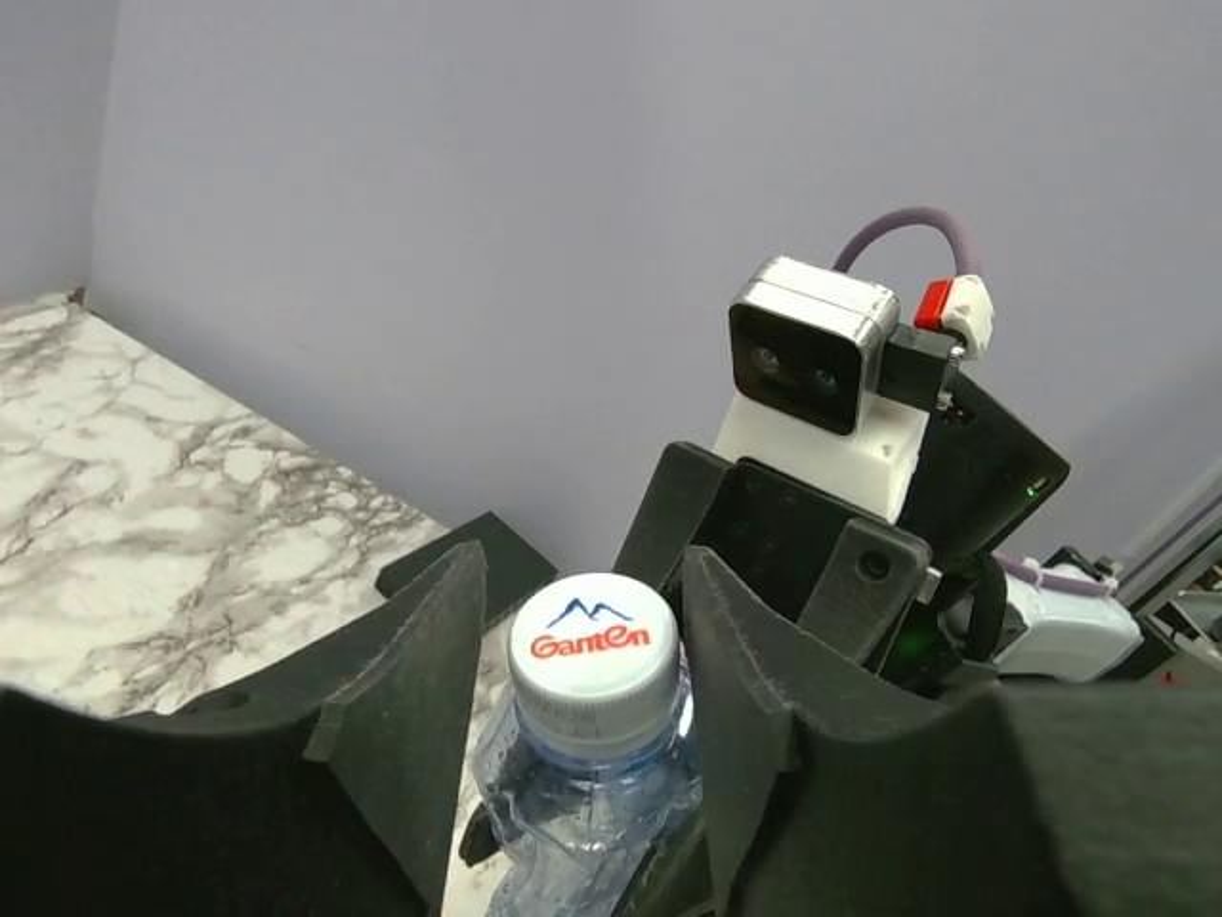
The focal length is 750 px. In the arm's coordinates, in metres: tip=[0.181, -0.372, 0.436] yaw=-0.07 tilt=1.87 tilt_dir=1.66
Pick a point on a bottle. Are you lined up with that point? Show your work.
Bottle: pixel (587, 778)
Where the gripper would land, going straight down: below the image
Offset right in the image ≈ 0.016 m
Offset up in the image ≈ -0.025 m (measured parallel to the ground, though from here the point appears above the landing spot)
Image right, in the arm's axes = (cos(yaw), sin(yaw)) = (cos(-0.07), sin(-0.07)) = (0.998, -0.070)
Image up, in the arm's axes = (-sin(yaw), cos(yaw)) = (0.070, 0.998)
Move = offset right × image right + offset up × image up = 0.016 × (0.998, -0.070) + (-0.025) × (0.070, 0.998) = (0.014, -0.026) m
Target = tip + move = (0.181, -0.372) + (0.014, -0.026) = (0.195, -0.398) m
Length of the move = √(0.014² + (-0.026)²) = 0.030 m
Lined up (within 0.02 m)? 0.030 ≥ 0.02, so no
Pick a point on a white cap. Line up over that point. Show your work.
White cap: pixel (596, 635)
Where the gripper would land, going straight down: below the image
Offset right in the image ≈ 0.005 m
Offset up in the image ≈ -0.015 m (measured parallel to the ground, though from here the point appears above the landing spot)
Image right, in the arm's axes = (cos(yaw), sin(yaw)) = (cos(-0.07), sin(-0.07)) = (0.998, -0.070)
Image up, in the arm's axes = (-sin(yaw), cos(yaw)) = (0.070, 0.998)
Move = offset right × image right + offset up × image up = 0.005 × (0.998, -0.070) + (-0.015) × (0.070, 0.998) = (0.004, -0.015) m
Target = tip + move = (0.181, -0.372) + (0.004, -0.015) = (0.185, -0.387) m
Length of the move = √(0.004² + (-0.015)²) = 0.016 m
Lined up already (within 0.02 m)? 0.016 < 0.02, so yes
